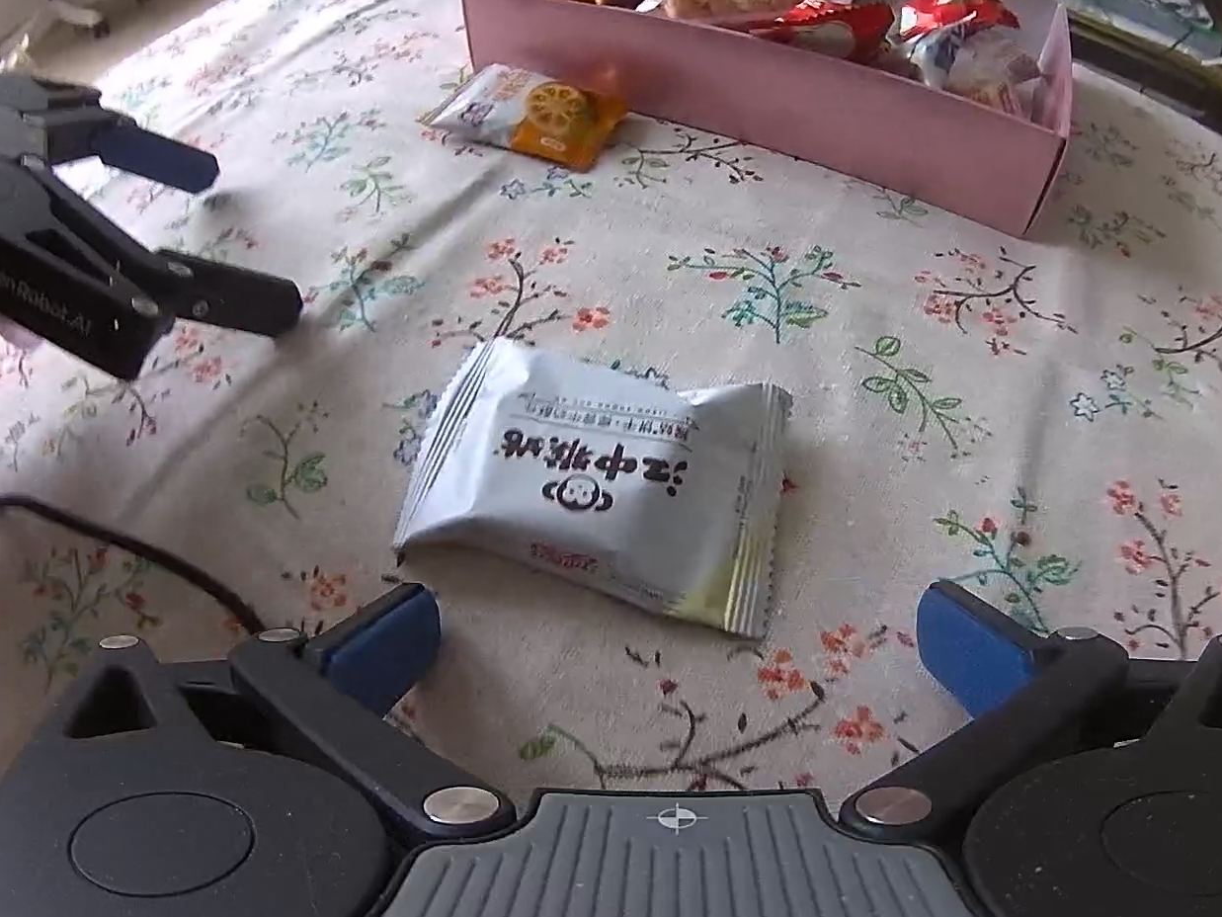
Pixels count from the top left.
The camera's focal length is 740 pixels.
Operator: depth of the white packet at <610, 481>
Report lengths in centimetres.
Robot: The depth is 15.4cm.
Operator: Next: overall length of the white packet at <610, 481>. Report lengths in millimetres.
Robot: Roughly 84mm at its longest.
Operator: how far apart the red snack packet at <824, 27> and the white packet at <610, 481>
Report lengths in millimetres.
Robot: Approximately 182mm.
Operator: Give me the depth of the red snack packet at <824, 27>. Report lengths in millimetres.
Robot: Approximately 233mm.
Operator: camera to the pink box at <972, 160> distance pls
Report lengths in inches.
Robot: 9.4in from the camera.
